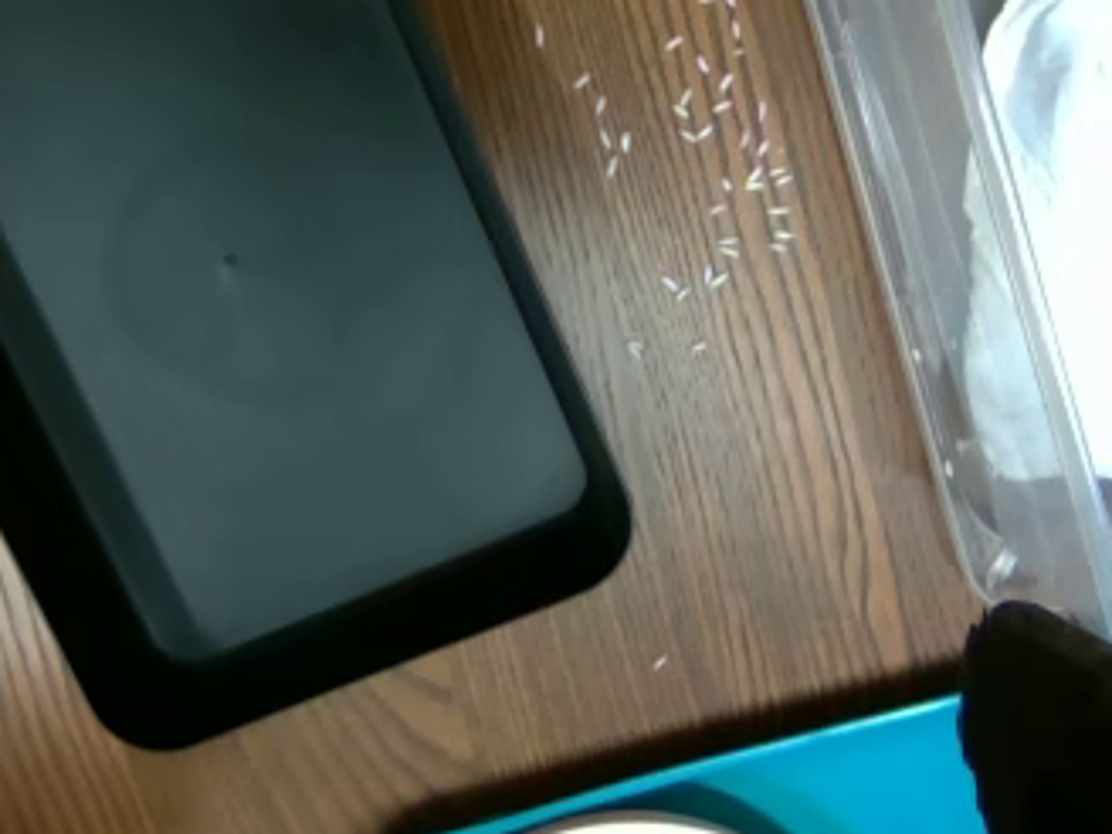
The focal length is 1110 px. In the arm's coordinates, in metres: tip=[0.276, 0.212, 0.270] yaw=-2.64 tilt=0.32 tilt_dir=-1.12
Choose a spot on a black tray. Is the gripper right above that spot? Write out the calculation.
Black tray: pixel (113, 83)
Going straight down, the gripper lands at: (428, 248)
Gap right in the picture ≈ -0.104 m
Gap up in the picture ≈ 0.054 m
Picture right, in the arm's axes = (cos(yaw), sin(yaw)) = (cos(-2.64), sin(-2.64)) = (-0.877, -0.481)
Picture up, in the arm's axes = (-sin(yaw), cos(yaw)) = (0.481, -0.877)
Move = gap right × picture right + gap up × picture up = -0.104 × (-0.877, -0.481) + 0.054 × (0.481, -0.877) = (0.117, 0.003) m
Goal = tip + move = (0.276, 0.212) + (0.117, 0.003) = (0.393, 0.215) m
Distance to move = √(0.117² + 0.003²) = 0.117 m
Lined up (within 0.02 m)? 0.117 ≥ 0.02, so no
